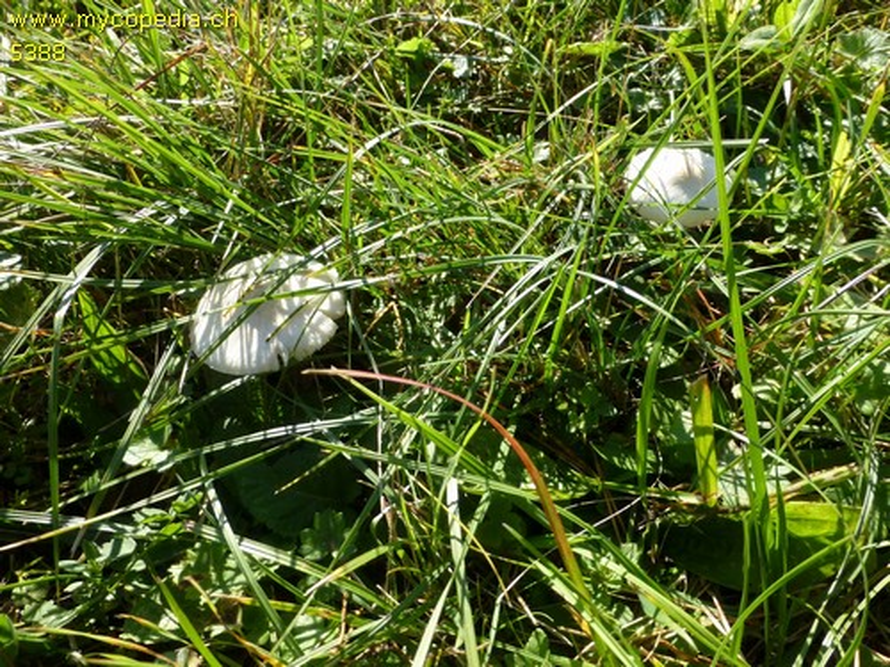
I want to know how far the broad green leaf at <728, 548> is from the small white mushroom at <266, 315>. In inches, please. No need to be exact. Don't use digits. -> six inches
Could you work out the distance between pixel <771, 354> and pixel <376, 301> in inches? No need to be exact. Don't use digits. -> five inches
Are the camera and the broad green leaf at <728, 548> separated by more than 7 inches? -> yes
